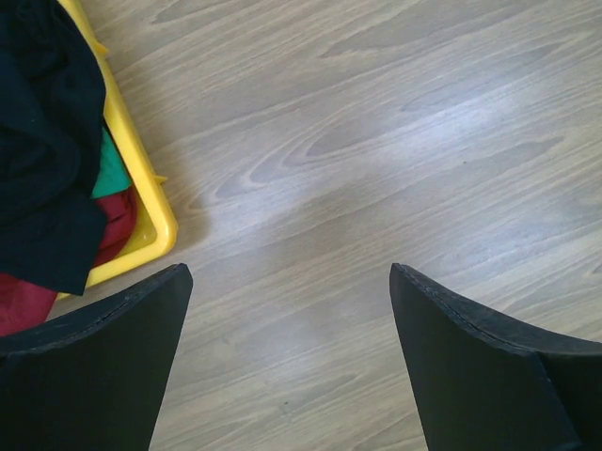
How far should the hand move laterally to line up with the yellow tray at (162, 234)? Left 0.104 meters
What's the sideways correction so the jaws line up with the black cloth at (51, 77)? Left 0.181 meters
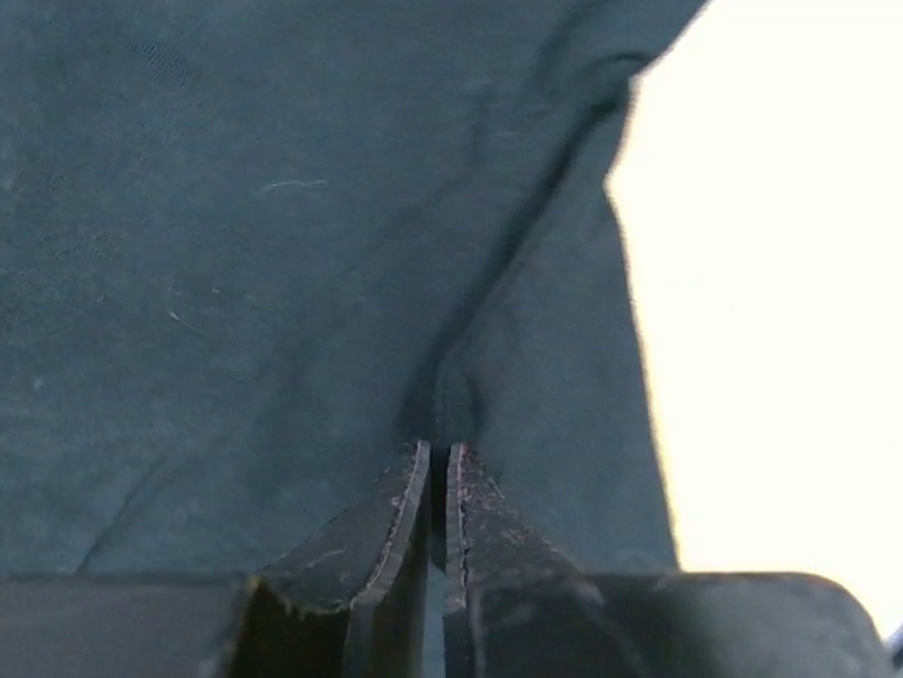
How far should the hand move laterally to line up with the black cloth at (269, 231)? Left 0.039 meters
